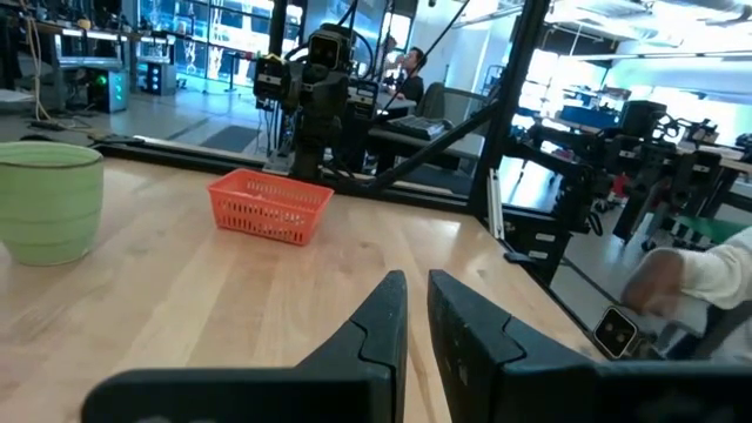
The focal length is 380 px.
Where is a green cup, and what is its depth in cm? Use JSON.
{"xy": [51, 170], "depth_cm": 32.4}
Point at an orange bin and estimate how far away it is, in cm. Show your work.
Position in the image: (267, 206)
Edges: (209, 192), (319, 217)
Size in pixels = sqrt((319 - 209)^2 + (217 - 192)^2) = 113 px
True size: about 14.4 cm
Depth = focal length * true size / size in pixels = 380 * 14.4 / 113 = 48.4 cm
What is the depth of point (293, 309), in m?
0.379
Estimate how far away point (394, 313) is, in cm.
7.7
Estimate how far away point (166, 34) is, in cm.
419.4
